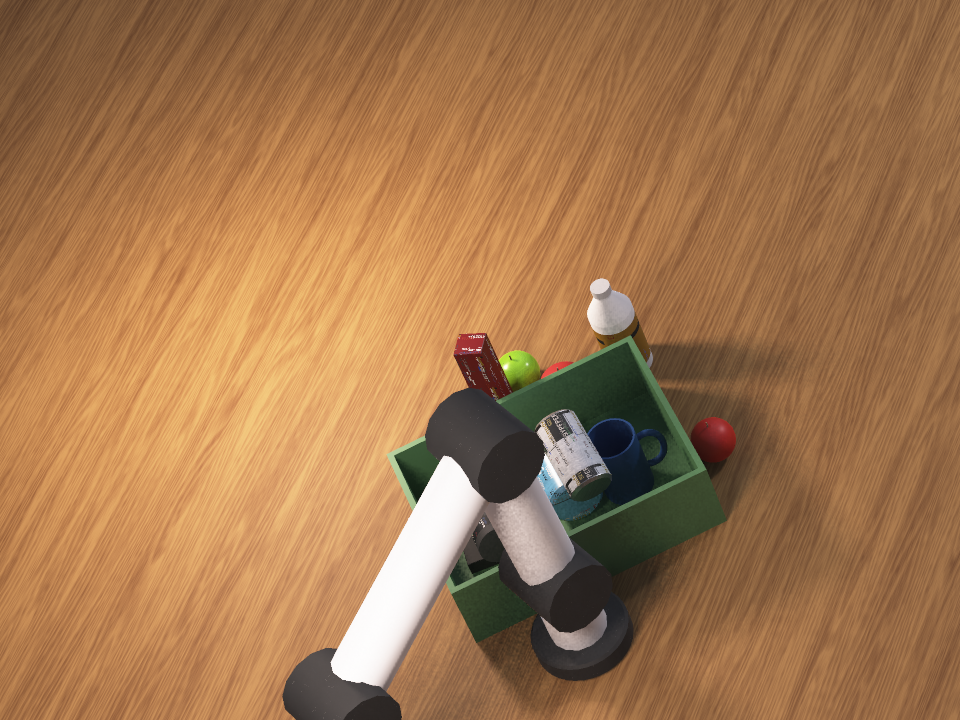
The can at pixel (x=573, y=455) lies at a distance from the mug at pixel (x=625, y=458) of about 9 cm.
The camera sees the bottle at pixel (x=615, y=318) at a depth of 490 cm.
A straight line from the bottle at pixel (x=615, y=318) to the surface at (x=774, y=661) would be 61 cm long.
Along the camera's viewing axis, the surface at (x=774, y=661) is 457 cm out.
